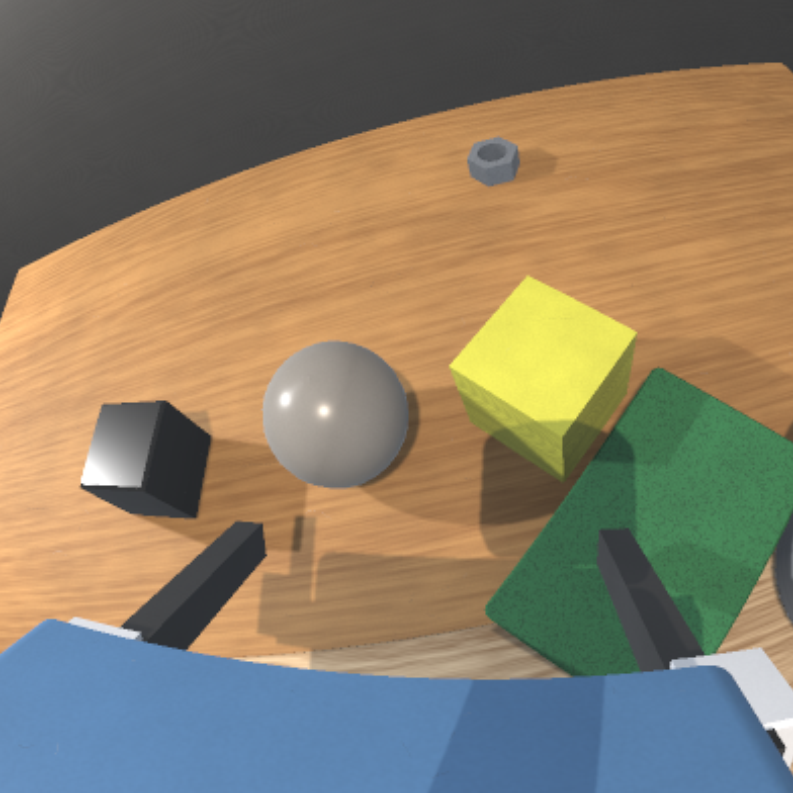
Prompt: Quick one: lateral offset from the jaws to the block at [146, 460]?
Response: left by 119 mm

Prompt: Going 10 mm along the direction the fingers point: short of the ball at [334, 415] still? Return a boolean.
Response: true

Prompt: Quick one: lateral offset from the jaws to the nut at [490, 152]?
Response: right by 20 mm

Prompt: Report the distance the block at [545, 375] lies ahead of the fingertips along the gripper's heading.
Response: around 26 mm

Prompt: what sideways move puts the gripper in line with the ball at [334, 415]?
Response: left by 33 mm

